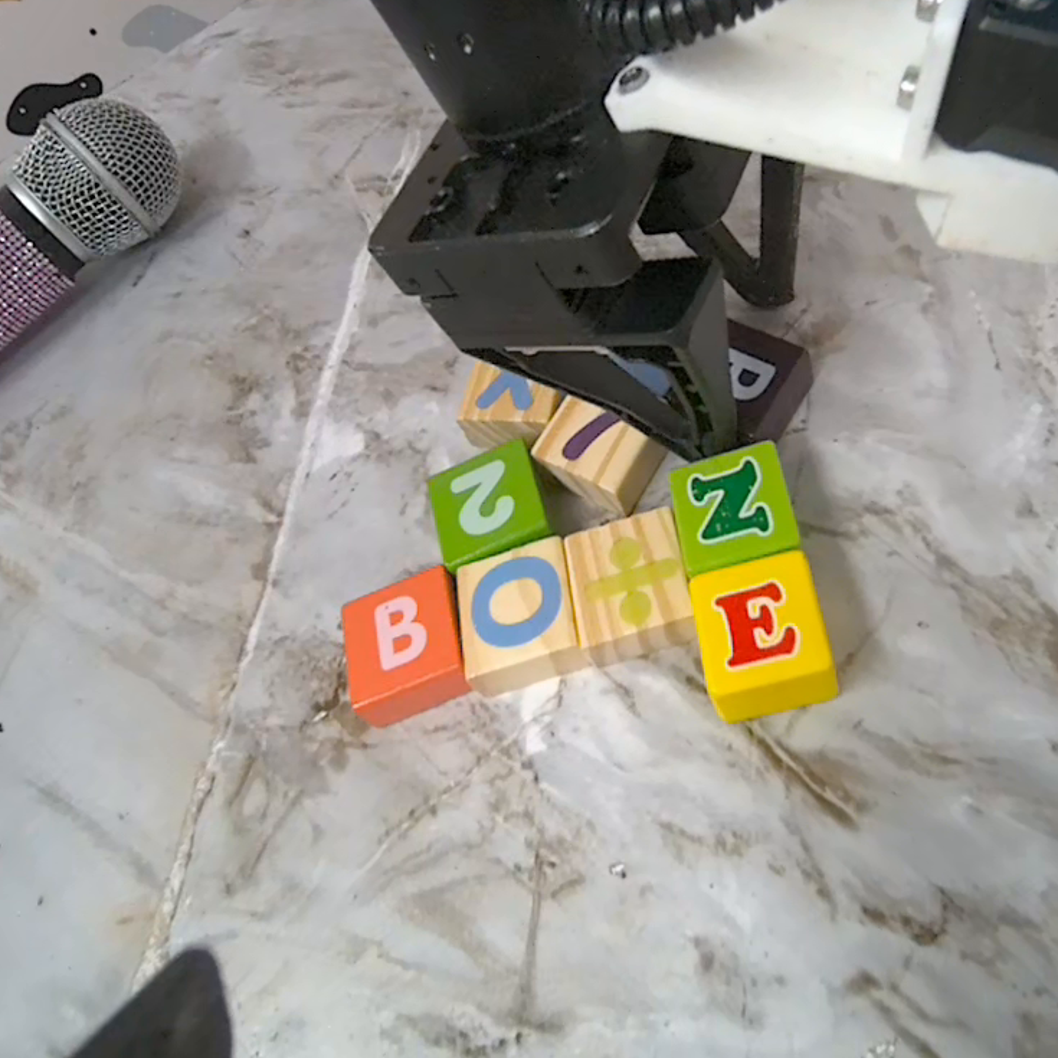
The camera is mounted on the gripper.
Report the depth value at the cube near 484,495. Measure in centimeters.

26.1 cm

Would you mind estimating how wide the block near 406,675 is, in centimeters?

3.0 cm

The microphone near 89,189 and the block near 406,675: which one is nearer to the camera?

the block

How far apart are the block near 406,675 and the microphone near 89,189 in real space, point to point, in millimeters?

220 mm

